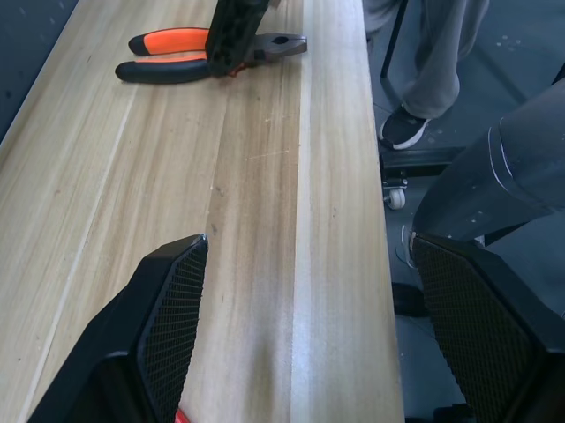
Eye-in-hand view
camera depth of the point at <112, 19> - 32.3 cm
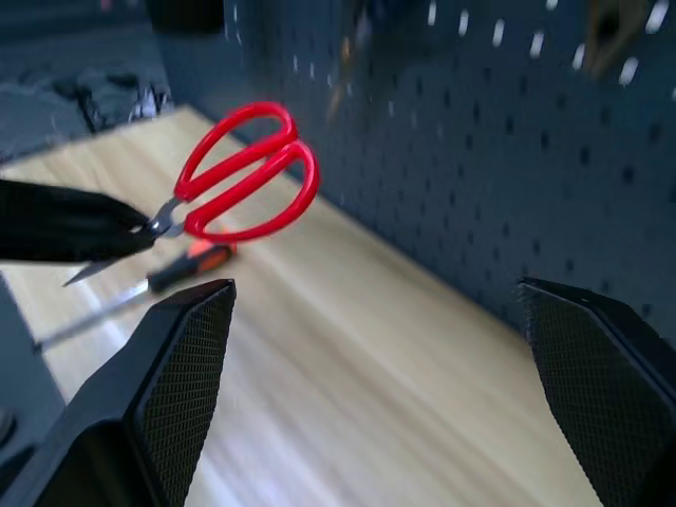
camera depth of the point at <593, 392> - 7.4 cm
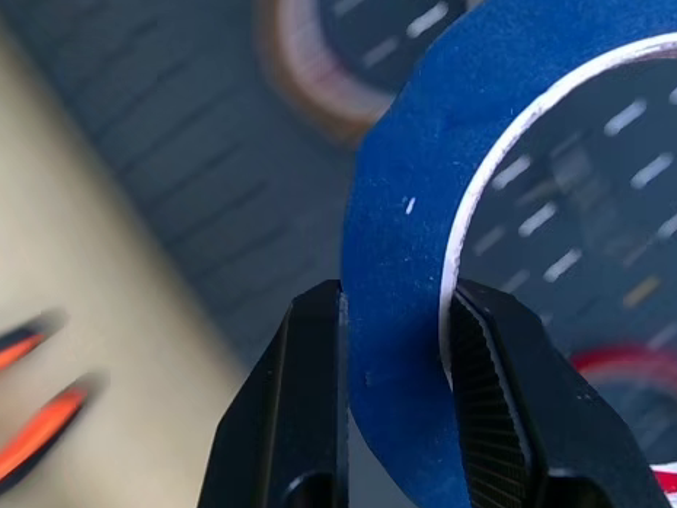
camera depth of the point at <530, 9> - 9.2 cm
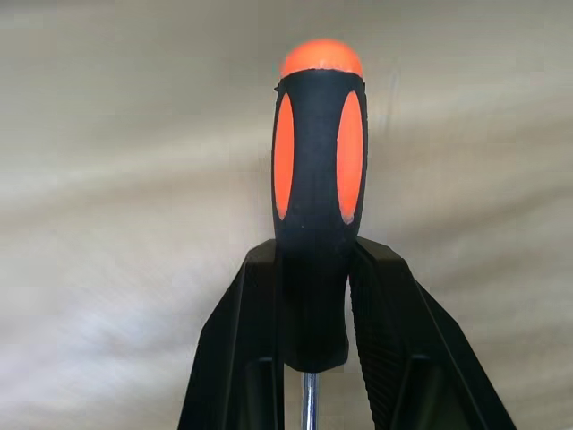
camera depth of the point at <74, 352> - 12.6 cm
